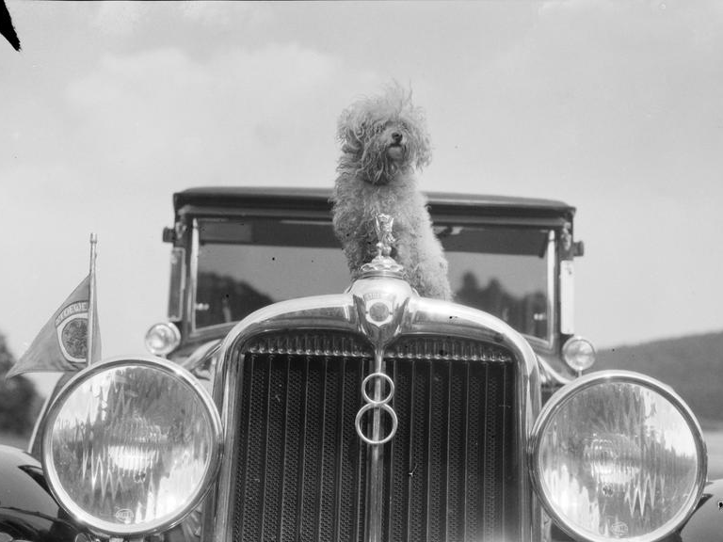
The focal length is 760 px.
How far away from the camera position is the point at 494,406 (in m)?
1.83

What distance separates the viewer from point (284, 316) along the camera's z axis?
5.90 feet

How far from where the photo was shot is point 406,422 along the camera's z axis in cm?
181

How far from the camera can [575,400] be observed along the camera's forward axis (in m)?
1.68

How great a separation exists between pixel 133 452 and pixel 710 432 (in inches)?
363

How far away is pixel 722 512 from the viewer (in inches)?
82.5

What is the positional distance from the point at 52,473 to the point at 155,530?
0.84 ft

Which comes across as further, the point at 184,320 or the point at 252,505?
the point at 184,320

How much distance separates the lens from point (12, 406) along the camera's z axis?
1226 centimetres

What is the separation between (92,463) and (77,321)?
1.01 meters

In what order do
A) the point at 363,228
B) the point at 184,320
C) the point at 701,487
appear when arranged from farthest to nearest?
the point at 184,320 → the point at 363,228 → the point at 701,487

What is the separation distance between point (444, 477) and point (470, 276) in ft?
5.99

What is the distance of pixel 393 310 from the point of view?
5.83 ft

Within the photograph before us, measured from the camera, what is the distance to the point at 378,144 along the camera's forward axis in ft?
8.18

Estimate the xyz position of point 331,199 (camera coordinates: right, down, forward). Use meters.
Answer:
(-0.11, -0.27, 2.83)

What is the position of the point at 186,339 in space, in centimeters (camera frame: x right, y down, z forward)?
(-80, 31, 347)

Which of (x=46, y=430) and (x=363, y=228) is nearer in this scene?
(x=46, y=430)

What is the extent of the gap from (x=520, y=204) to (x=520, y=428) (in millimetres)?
1865

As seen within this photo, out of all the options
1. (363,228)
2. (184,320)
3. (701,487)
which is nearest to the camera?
(701,487)

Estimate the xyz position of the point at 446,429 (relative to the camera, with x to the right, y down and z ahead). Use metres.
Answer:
(0.20, 0.38, 1.81)

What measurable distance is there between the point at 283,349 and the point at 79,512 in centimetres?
57

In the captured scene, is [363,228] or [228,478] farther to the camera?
[363,228]

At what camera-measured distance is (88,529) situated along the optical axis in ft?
5.45
